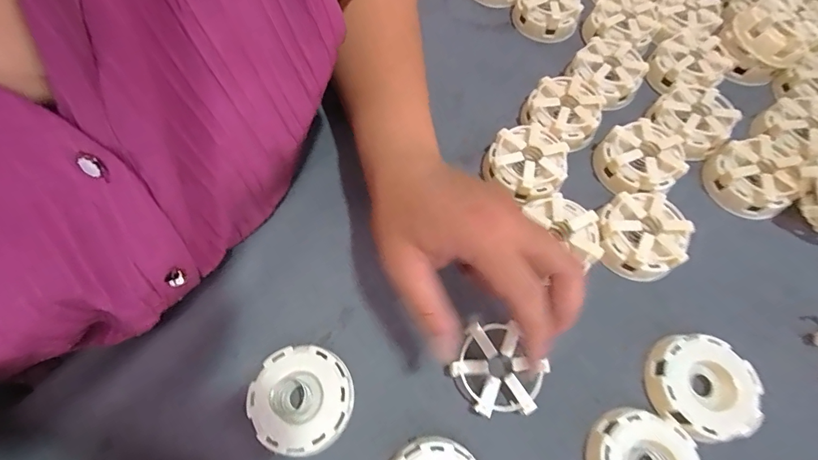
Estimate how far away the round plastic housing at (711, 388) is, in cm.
28.9
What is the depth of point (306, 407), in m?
0.271
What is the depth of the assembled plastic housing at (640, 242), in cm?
33.4
